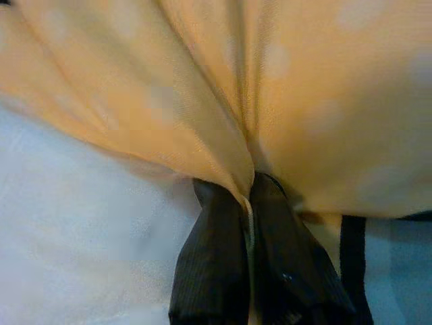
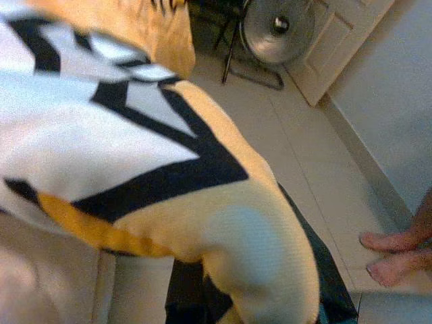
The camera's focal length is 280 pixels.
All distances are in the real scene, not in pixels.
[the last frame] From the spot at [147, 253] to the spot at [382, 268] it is 107.8 centimeters.
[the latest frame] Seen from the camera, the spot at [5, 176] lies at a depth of 6.1 centimeters.
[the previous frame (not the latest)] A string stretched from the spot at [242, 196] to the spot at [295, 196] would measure 2.3 centimeters.
